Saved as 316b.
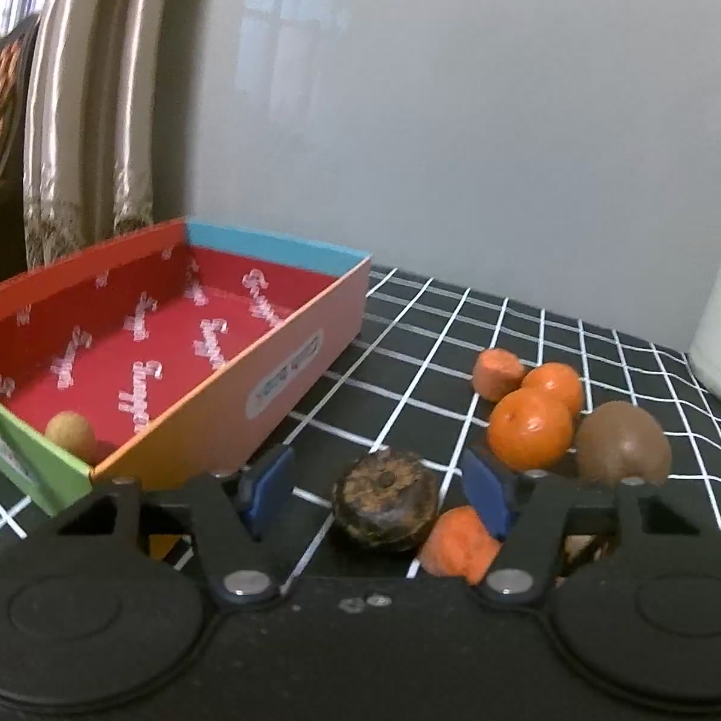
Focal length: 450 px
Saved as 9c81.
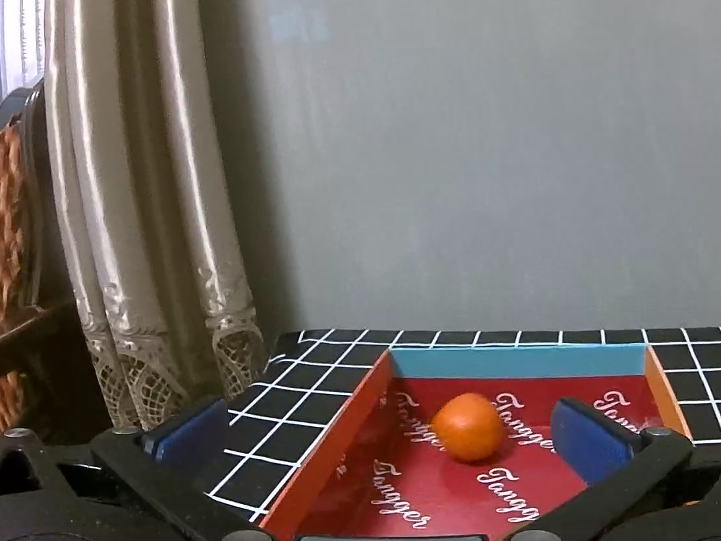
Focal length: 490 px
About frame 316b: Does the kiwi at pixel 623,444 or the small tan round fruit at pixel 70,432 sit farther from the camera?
The kiwi lies farther out.
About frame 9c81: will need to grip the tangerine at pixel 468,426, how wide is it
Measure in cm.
I'd put it at 3.8 centimeters.
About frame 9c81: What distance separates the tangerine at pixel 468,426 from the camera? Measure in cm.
It's about 26.9 centimeters away.
